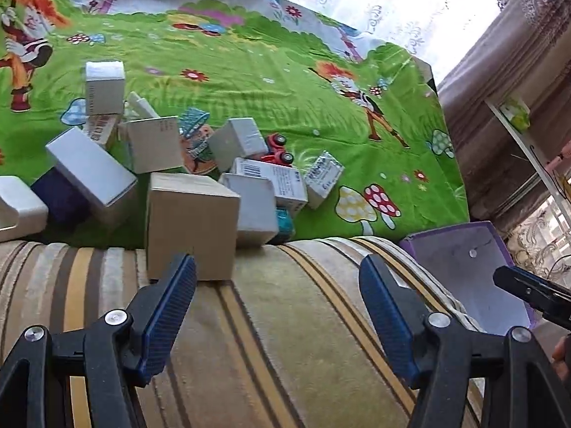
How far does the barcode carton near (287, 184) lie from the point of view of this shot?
28.3 cm
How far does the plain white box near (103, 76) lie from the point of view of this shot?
24.6 cm
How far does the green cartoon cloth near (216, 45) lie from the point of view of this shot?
49.4 cm
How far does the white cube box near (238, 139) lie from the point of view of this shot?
27.9 cm
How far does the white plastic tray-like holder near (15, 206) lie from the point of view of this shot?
15.7 cm
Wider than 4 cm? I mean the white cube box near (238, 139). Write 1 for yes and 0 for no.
1
